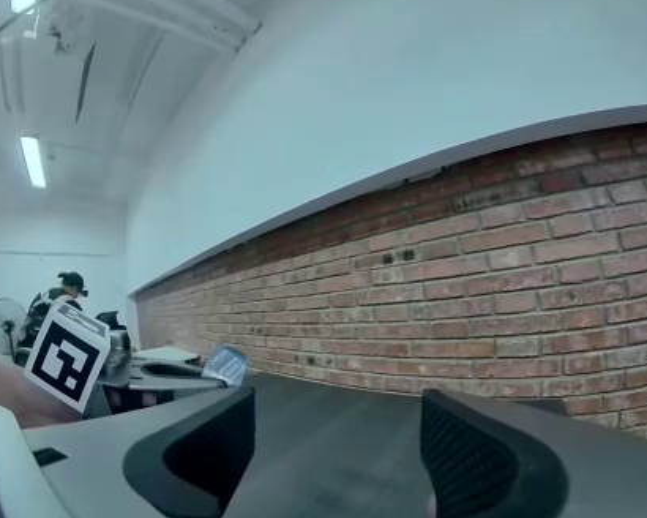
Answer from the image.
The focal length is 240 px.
> Pixel 251,474 closer than pixel 194,315?
(A) No
(B) Yes
B
> Pixel 221,296 closer than pixel 177,123?
(A) No
(B) Yes
B
> Which one is deeper in the image, pixel 390,70 or pixel 280,352?
(A) pixel 390,70
(B) pixel 280,352
B
> Looking at this photo, what's the depth of pixel 467,201?
(A) 1187 mm
(B) 300 mm
(C) 596 mm
C
> Determine the distance from pixel 467,201 to pixel 221,296.
(A) 1351 mm
(B) 630 mm
A
